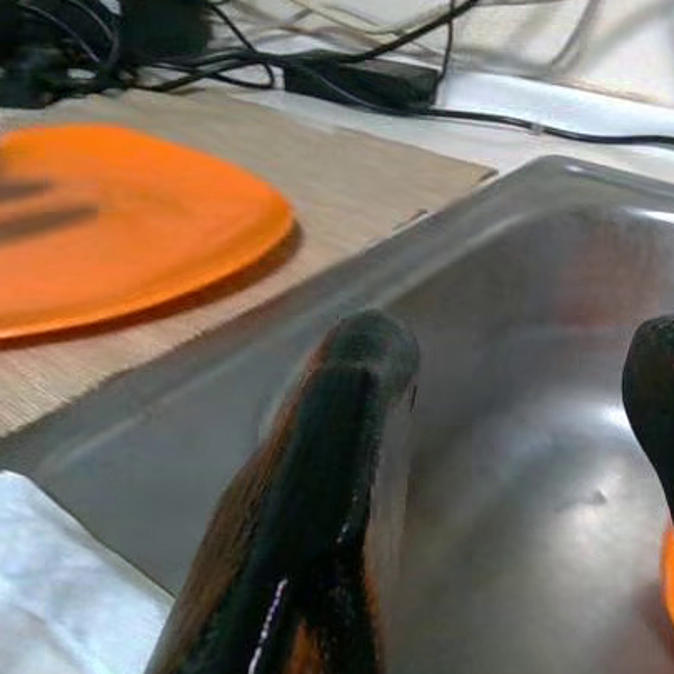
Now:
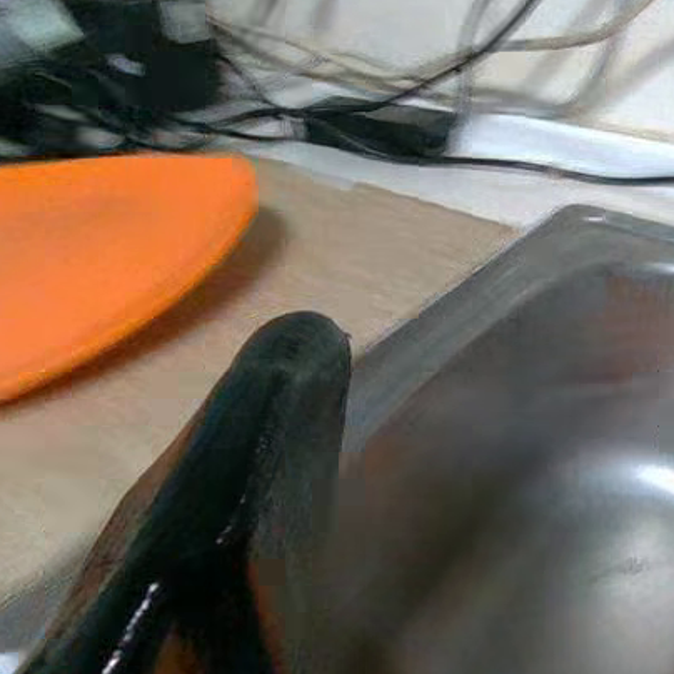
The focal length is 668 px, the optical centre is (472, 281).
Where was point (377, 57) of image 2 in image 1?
[364, 12]
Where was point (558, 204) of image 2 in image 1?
[538, 154]
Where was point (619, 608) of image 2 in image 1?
[582, 535]
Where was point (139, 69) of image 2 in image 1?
[123, 10]
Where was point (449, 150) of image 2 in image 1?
[434, 104]
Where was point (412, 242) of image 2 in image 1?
[395, 178]
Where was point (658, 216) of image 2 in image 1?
[632, 169]
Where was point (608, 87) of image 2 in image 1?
[587, 49]
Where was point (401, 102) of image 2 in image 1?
[385, 56]
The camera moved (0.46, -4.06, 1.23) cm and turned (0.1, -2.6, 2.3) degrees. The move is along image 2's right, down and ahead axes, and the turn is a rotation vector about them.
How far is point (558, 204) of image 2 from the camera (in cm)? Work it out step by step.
Same point in image 1: (538, 154)
Lens distortion: small
Without the rotation = (538, 154) rotated by (-0.1, 2.6, -2.3) degrees = (564, 151)
Shift in y = 151 - 204 = -53 px
Pixels from centre = 151 - 281 = -130 px
Depth = (focal length * move down - pixels from centre * move ahead) / shift = (668 * (-4.06) - (-130) * 1.23) / (-53) = (-2712.08 - (-159.9)) / (-53) = -2552.18 / (-53) = 48.2 cm
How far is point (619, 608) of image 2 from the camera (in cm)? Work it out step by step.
Same point in image 1: (582, 535)
Lens distortion: small
Without the rotation = (582, 535) rotated by (-0.1, 2.6, -2.3) degrees = (624, 533)
Shift in y = 533 - 608 = -75 px
Pixels from centre = 533 - 281 = 252 px
Depth = (focal length * move down - pixels from centre * move ahead) / shift = (668 * (-4.06) - 252 * 1.23) / (-75) = (-2712.08 - 309.96) / (-75) = -3022.04 / (-75) = 40.3 cm
